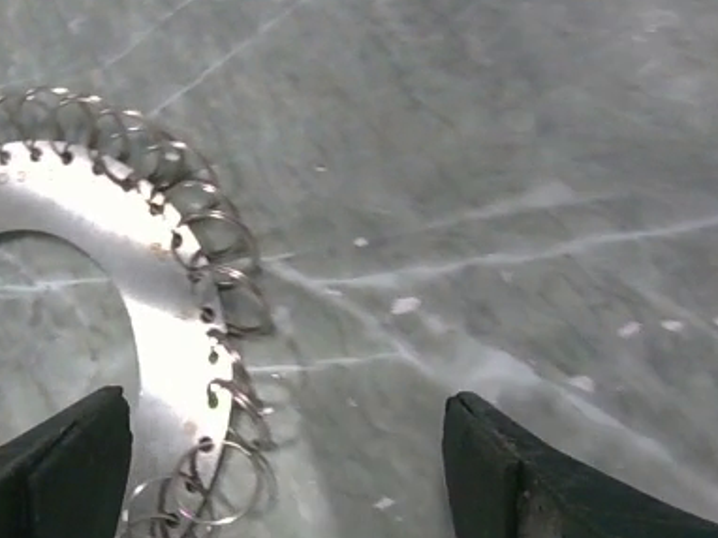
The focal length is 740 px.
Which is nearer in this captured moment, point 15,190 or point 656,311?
point 656,311

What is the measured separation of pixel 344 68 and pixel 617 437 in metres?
0.12

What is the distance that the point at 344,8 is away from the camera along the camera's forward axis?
202mm

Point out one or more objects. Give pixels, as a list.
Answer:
- ring (76, 205)

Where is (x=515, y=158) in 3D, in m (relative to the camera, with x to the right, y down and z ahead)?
(0.038, -0.027, 0.184)

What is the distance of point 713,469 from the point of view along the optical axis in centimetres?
16.3

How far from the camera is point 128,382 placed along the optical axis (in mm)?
204

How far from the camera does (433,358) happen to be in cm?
18.2

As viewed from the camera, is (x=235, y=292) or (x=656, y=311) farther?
(x=235, y=292)

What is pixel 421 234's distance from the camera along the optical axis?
187 millimetres

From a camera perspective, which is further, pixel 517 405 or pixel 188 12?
pixel 188 12

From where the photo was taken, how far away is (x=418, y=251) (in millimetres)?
187

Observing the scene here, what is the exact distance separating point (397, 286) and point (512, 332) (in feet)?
0.10

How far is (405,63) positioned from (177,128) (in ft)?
0.22

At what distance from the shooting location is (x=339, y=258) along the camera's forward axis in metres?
0.19

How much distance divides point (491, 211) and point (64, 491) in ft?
0.38

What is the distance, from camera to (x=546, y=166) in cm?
18.2

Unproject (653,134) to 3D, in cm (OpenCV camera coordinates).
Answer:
(6.8, -3.1, 17.6)
